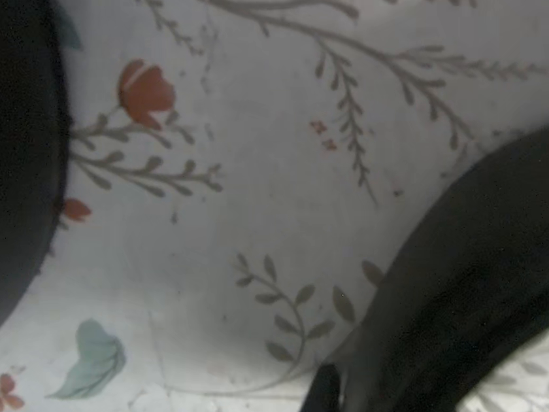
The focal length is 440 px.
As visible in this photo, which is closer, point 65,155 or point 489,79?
point 489,79

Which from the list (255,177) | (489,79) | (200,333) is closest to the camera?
(489,79)

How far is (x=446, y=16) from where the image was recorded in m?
0.07

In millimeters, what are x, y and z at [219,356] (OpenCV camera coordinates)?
(-11, 31, 111)

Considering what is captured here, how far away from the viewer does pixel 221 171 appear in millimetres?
91

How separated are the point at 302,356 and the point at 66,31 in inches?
3.06

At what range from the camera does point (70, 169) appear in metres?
0.10

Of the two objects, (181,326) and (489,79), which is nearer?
(489,79)

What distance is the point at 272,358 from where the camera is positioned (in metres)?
0.11

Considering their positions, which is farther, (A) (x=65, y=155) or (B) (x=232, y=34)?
(A) (x=65, y=155)

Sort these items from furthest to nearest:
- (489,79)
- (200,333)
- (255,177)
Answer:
(200,333) → (255,177) → (489,79)

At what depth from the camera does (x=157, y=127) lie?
0.299 feet

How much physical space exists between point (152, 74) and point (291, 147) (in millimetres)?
29

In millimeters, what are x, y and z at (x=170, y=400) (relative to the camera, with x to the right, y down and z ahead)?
(-23, 42, 120)

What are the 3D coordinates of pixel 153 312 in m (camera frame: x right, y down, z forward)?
(-0.025, 0.021, 0.111)

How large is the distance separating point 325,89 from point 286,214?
0.03 meters

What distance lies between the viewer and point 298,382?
0.11m

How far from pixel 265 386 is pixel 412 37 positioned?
80 mm

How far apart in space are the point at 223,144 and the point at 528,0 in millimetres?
60

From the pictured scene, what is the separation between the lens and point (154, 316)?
111 mm

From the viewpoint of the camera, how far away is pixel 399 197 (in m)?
0.08

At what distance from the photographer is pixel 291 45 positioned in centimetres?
7.6
